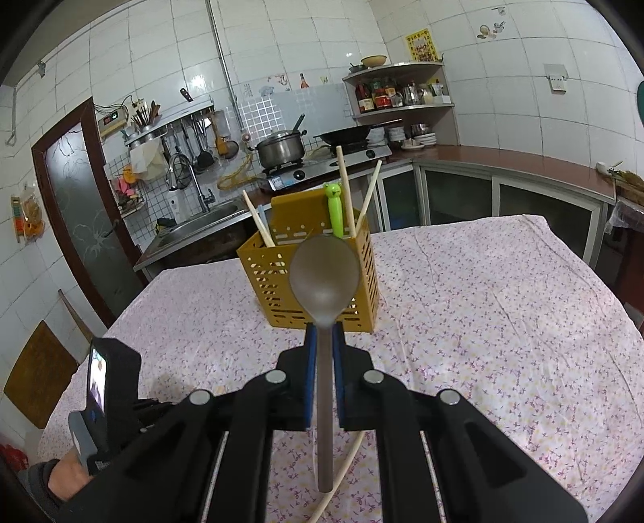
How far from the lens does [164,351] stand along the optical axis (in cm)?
34.3

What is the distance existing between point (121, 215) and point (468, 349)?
1600 millimetres

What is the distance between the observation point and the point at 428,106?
50.00 inches

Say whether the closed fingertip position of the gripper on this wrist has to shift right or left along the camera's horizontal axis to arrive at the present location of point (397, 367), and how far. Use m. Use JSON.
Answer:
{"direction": "right", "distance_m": 0.079}

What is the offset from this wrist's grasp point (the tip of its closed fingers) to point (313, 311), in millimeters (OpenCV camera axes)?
(-6, -13, -6)

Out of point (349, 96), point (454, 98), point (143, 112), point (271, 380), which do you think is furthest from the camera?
point (349, 96)

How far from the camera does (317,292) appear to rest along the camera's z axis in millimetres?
126

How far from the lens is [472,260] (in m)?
0.355

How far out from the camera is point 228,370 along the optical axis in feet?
0.955

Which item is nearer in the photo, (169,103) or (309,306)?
(309,306)

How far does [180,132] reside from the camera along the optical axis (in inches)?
44.74

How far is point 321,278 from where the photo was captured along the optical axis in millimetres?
127

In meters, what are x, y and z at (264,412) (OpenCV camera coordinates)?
(-0.017, 0.044, 0.063)

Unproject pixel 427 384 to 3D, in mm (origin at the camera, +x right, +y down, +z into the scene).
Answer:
(105, 120, 212)

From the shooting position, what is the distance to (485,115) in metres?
1.118

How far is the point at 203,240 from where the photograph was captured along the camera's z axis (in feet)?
3.358

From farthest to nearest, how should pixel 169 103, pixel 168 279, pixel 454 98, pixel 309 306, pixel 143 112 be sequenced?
pixel 454 98
pixel 169 103
pixel 143 112
pixel 168 279
pixel 309 306

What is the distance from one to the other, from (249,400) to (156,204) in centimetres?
164.6

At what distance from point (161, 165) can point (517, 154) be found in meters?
2.045

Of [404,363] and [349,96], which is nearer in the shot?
[404,363]

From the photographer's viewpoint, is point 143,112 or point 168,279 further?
point 143,112

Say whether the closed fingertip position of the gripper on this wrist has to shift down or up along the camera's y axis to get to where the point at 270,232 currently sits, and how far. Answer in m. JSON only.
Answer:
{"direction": "up", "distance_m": 0.084}

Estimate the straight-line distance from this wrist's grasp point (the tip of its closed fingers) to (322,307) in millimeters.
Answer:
17

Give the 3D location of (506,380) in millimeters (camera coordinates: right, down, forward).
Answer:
(186, 117, 178)

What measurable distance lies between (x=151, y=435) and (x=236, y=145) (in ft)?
5.191

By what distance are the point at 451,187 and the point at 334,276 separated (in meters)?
1.293

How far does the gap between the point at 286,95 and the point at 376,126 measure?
0.646m
